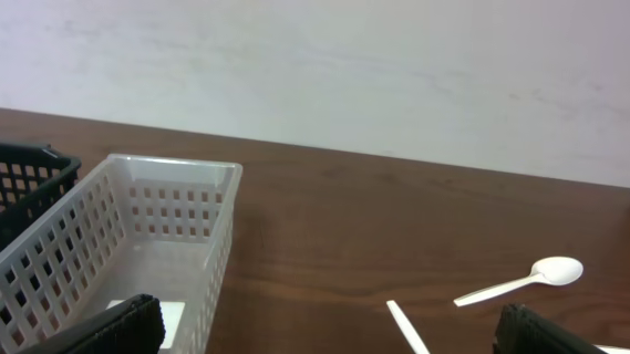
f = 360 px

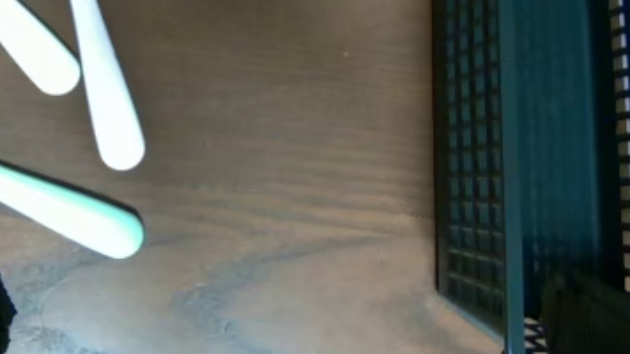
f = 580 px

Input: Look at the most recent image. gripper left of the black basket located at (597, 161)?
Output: Yes
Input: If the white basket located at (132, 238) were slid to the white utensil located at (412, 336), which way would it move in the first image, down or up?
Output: Down
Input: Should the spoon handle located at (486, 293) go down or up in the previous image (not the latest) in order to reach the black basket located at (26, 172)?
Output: Up
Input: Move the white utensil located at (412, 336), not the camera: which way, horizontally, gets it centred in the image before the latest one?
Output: Left
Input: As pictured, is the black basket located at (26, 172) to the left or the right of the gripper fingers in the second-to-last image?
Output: Left
